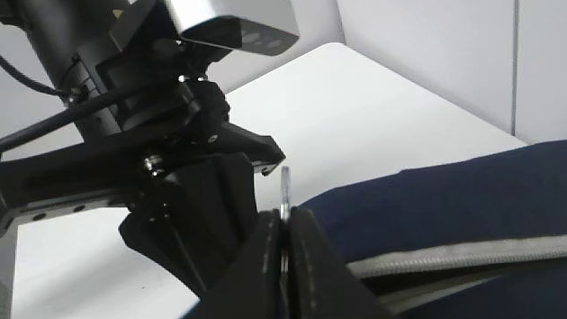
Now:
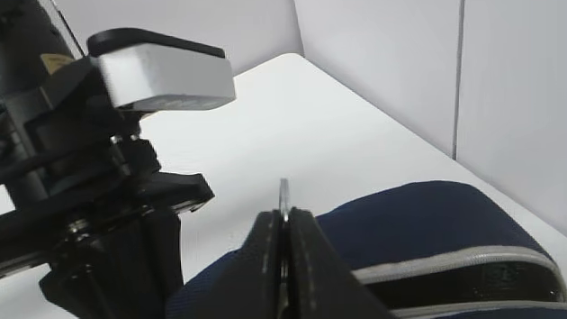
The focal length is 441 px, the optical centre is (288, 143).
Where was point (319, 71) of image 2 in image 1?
[363, 57]
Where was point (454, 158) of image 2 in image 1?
[512, 133]
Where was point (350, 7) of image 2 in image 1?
out of view
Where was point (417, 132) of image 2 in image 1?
[469, 110]
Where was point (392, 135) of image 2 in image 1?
[443, 115]
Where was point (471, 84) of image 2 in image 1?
[529, 52]
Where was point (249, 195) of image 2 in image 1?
[298, 180]
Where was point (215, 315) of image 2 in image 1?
on the gripper
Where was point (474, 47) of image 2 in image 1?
[531, 12]
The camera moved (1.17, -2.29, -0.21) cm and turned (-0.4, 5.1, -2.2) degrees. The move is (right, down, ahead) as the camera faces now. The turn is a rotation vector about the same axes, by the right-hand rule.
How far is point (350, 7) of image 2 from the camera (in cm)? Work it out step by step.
Match in image 1: out of view, so can't triangulate
Depth ≈ 62.4 cm
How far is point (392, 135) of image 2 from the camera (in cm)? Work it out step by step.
Match in image 1: (443, 115)
Lens distortion: small
Corrected for the turn = (443, 115) rotated by (0.4, -5.1, 2.2) degrees = (401, 118)
Disparity in y = 118 - 135 = -17 px
Pixels from centre = 118 - 143 = -25 px
Depth = (focal length · move down - pixels from centre · move ahead) / disparity = (441 · (-2.29) - (-25) · (-0.21)) / (-17) = (-1009.89 - 5.25) / (-17) = -1015.14 / (-17) = 59.7 cm
